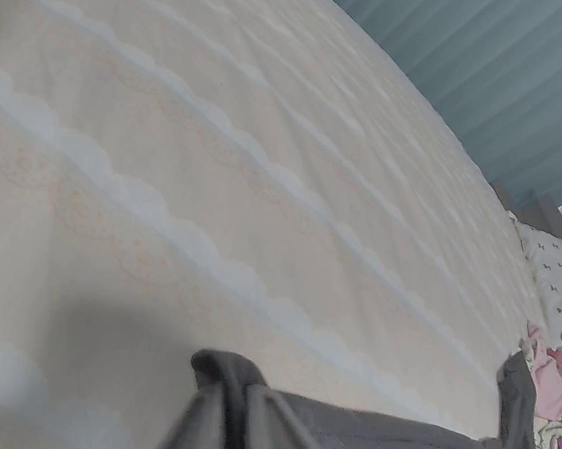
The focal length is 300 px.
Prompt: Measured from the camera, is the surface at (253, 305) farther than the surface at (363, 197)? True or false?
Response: false

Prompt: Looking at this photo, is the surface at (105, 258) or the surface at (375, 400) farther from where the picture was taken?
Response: surface at (375, 400)

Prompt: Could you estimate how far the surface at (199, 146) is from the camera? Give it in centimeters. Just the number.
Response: 14.6

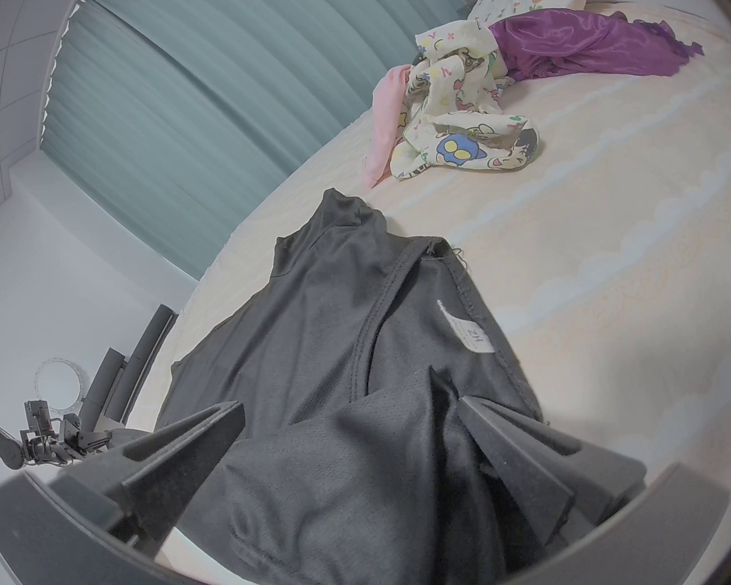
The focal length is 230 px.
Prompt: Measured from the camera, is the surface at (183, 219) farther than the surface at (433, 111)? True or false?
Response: true

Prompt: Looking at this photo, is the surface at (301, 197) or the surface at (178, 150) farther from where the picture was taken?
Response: surface at (178, 150)

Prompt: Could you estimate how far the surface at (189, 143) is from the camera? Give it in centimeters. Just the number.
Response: 122.9

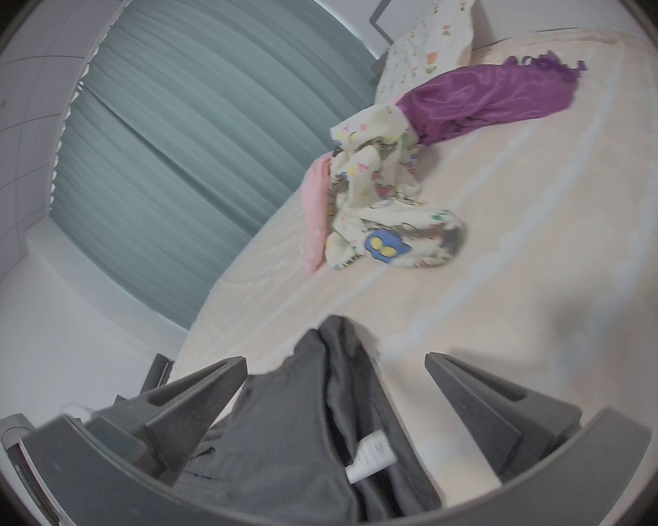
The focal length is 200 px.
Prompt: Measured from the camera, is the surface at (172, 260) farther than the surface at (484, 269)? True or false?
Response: true

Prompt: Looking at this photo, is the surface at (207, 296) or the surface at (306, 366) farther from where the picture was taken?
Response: surface at (207, 296)

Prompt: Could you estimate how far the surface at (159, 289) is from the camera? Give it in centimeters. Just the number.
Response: 174.3

